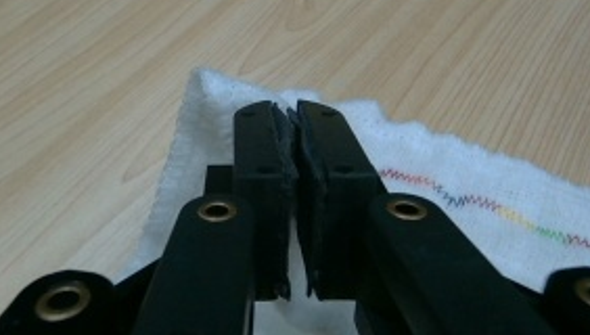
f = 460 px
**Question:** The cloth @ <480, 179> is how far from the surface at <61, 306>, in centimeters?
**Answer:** Just about 17.8 cm.

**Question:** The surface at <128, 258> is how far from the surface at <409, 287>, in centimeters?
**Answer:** Just about 13.6 cm.

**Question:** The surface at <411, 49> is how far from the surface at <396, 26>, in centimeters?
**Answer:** Just about 1.7 cm.

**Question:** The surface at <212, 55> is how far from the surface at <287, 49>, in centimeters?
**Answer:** Just about 3.9 cm.

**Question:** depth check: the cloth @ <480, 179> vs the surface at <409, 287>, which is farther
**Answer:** Looks like the cloth @ <480, 179>.

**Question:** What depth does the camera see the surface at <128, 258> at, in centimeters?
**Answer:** Close to 17.1 cm.

